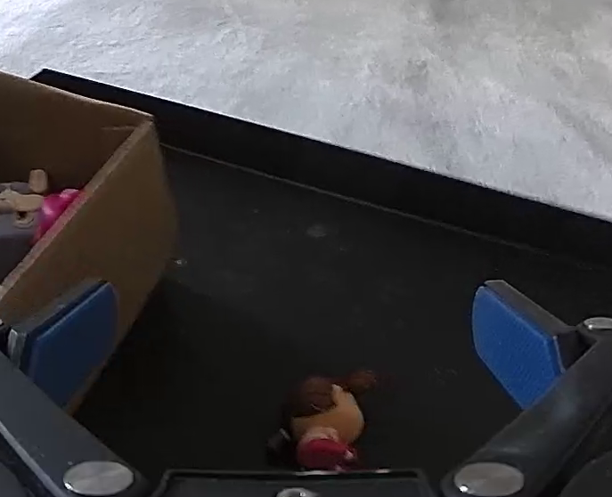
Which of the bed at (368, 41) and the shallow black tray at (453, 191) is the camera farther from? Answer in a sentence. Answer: Of the bed at (368, 41) and the shallow black tray at (453, 191), the more remote from the camera is the bed.
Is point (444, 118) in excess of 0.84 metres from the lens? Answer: No.
